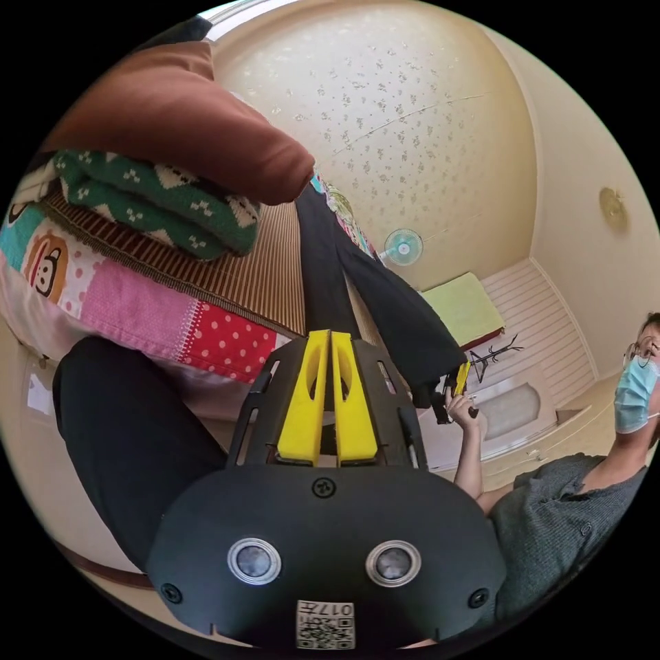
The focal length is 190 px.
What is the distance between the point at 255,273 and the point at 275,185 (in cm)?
19.1

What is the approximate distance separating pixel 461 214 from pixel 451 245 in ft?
1.60

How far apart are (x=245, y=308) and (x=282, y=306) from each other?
8.1cm

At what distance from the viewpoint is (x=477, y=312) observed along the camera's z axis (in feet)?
7.94

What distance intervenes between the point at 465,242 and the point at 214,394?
3198 mm

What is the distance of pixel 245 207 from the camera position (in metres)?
0.17

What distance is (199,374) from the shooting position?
22.1 centimetres

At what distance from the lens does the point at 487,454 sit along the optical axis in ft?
6.30

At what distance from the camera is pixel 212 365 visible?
0.22 m

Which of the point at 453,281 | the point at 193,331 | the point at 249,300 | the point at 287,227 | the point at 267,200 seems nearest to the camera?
the point at 267,200

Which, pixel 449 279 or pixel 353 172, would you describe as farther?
pixel 449 279

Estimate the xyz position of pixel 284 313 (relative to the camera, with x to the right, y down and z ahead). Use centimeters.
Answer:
(-8.4, -4.0, 32.9)

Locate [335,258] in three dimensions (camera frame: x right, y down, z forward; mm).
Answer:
(12, -284, 670)

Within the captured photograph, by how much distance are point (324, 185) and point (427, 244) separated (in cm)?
158.4

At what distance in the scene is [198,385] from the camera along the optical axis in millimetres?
242

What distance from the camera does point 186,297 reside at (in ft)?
0.63

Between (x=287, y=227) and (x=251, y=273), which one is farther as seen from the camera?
(x=287, y=227)

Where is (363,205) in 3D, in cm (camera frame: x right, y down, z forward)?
(32.2, -138.2, 174.6)

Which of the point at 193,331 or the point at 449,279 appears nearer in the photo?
the point at 193,331

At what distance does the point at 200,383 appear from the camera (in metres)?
0.24

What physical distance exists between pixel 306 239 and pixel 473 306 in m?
2.94

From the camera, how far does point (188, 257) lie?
0.20m

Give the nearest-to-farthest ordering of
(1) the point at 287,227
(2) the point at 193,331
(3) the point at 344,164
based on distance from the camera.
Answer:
(2) the point at 193,331 < (1) the point at 287,227 < (3) the point at 344,164
